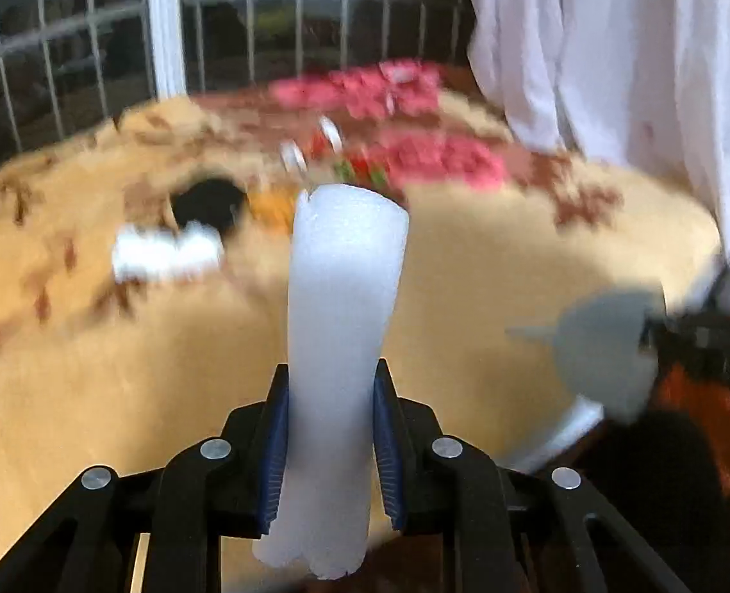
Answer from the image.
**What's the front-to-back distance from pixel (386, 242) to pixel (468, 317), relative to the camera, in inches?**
5.7 inches

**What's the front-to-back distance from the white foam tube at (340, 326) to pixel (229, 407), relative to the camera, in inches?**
3.3 inches

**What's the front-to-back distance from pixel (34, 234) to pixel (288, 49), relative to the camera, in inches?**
16.9 inches

